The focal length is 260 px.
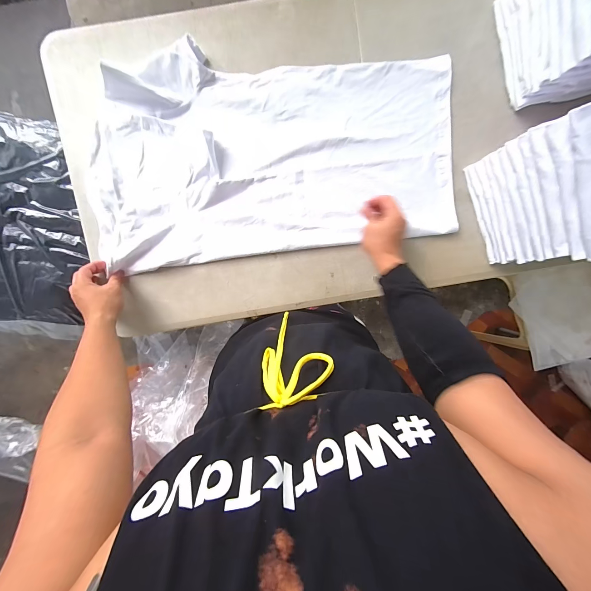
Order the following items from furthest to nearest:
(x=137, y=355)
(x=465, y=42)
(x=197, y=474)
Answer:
1. (x=137, y=355)
2. (x=465, y=42)
3. (x=197, y=474)

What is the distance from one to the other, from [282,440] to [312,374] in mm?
87

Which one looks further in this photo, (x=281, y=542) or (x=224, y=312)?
(x=224, y=312)

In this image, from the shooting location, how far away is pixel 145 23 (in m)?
0.501

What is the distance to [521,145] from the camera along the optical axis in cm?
41.8

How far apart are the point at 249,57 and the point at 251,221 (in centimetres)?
31.6

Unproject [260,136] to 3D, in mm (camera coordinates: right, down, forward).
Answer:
(-70, -318, 527)

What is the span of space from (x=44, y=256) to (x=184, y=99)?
54.1cm

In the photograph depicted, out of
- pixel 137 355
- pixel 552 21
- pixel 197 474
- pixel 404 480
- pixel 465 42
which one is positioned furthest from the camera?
pixel 137 355

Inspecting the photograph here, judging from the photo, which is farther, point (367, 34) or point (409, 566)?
point (367, 34)

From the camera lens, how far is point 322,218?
54.2cm

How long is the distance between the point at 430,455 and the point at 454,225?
0.501 m

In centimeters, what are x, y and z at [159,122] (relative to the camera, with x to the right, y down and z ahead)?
(-26.3, -33.4, 50.9)

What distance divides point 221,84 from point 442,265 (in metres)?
0.572

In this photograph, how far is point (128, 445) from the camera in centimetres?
31.5

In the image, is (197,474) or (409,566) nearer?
(409,566)

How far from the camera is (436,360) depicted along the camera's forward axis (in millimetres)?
341

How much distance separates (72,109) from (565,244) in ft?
2.929

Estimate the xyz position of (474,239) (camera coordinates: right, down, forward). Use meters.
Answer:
(0.372, -0.116, 0.549)

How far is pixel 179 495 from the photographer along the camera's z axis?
0.169 m

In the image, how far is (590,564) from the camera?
0.122 meters

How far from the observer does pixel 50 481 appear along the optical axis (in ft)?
0.802

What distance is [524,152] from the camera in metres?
0.418
